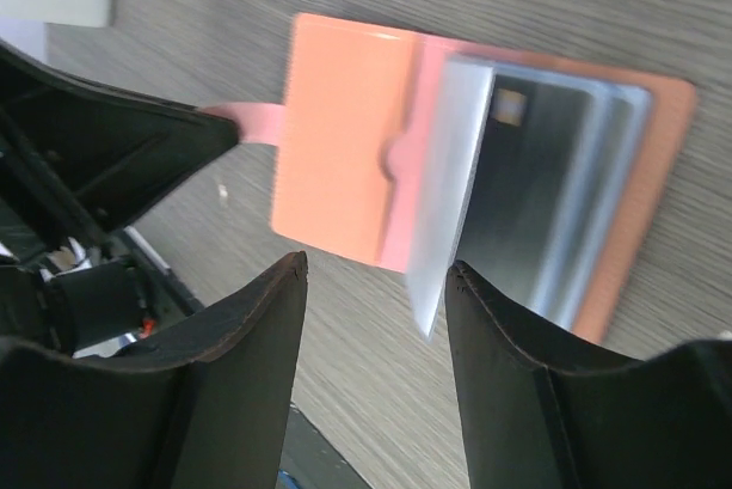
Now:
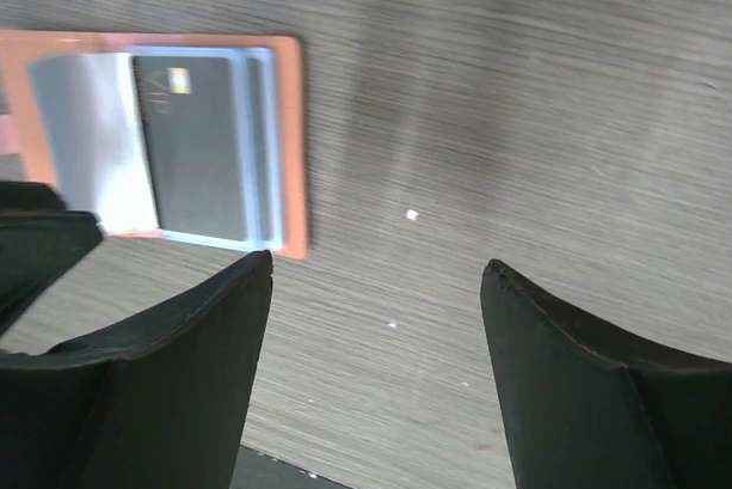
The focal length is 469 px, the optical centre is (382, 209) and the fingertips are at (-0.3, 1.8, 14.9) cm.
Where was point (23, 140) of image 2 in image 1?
[287, 134]
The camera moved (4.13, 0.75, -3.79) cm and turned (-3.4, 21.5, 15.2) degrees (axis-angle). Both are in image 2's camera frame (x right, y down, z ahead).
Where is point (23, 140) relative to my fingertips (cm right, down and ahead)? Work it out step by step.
In image 1: (287, 134)
Lens distortion: too large to triangulate
Depth by eye ≈ 25.2 cm
Right of the camera ≈ -19.6 cm
Down from the camera ≈ -3.8 cm
Offset = (right, down, depth) - fingertips = (-19.6, -3.8, 25.2) - (-0.3, 1.8, 14.9) = (-19.3, -5.6, 10.3) cm
Between the fingers? no
